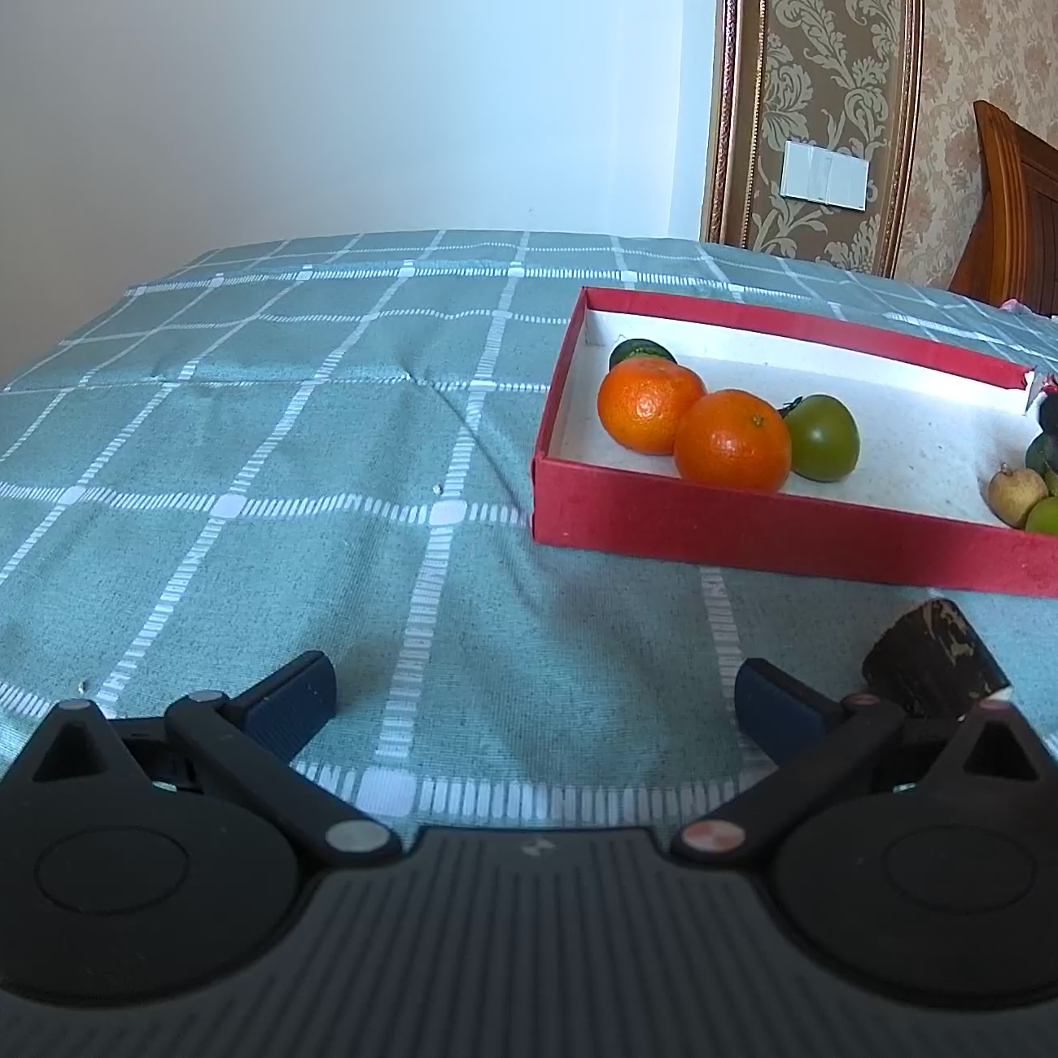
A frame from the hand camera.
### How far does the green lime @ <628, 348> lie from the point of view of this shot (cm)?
26.6

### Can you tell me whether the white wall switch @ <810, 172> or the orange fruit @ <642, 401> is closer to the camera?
orange fruit

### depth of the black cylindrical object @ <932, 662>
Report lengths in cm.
13.0

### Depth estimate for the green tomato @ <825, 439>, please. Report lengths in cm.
21.5

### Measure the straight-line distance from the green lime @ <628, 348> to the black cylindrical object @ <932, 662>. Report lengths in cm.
18.7

